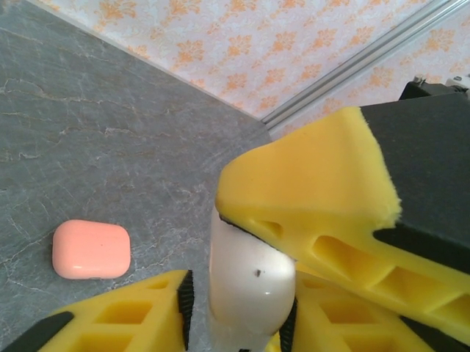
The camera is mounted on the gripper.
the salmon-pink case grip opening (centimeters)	6
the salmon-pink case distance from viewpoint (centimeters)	22
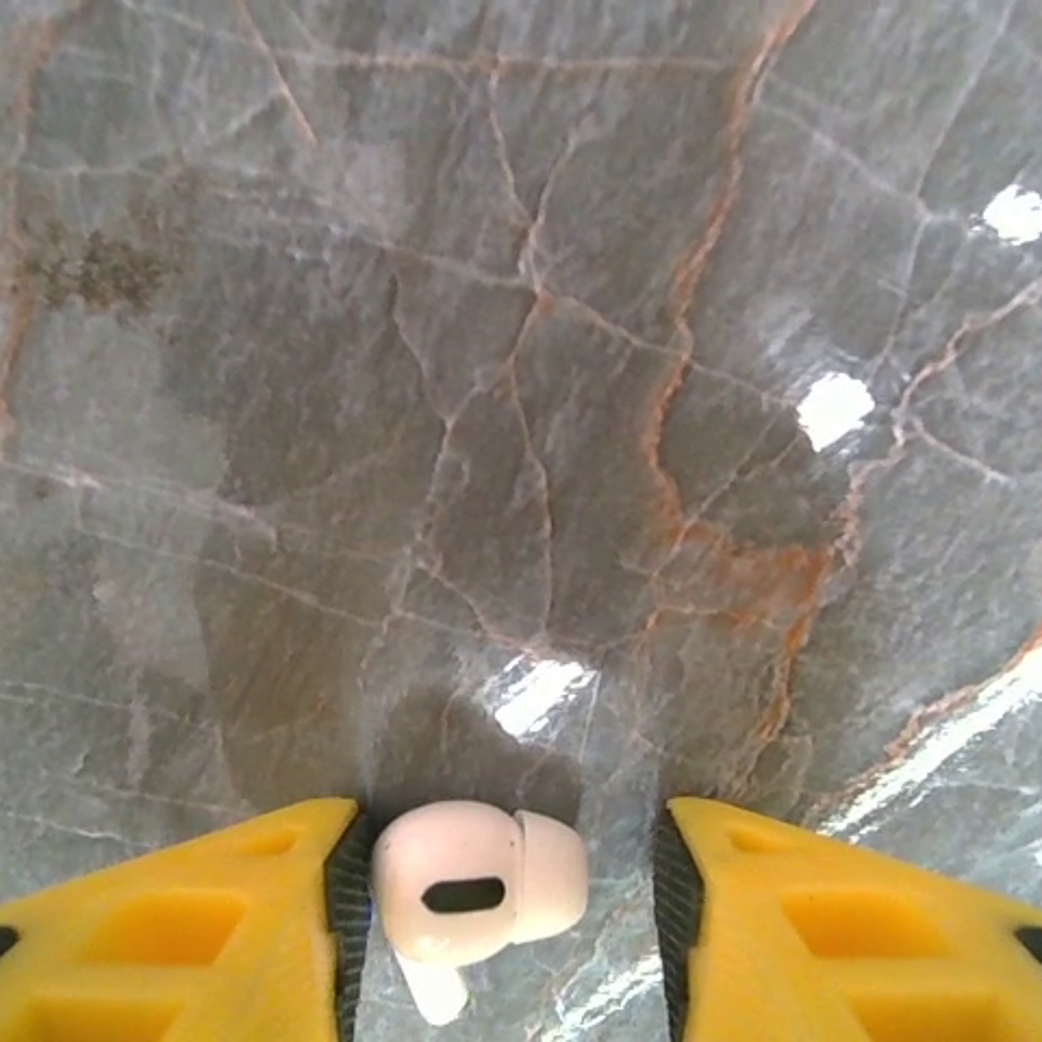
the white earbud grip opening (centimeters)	2
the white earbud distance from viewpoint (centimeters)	8
